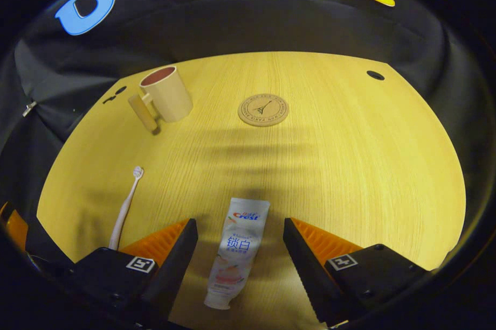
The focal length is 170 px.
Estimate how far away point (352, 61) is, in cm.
38.2
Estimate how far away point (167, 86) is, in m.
0.272
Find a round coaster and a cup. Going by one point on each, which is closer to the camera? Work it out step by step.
Round coaster: at (264, 109), depth: about 30.0 cm
Cup: at (163, 88), depth: about 27.0 cm
Comparison: 27.0 < 30.0
Answer: cup
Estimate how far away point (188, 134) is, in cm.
29.4
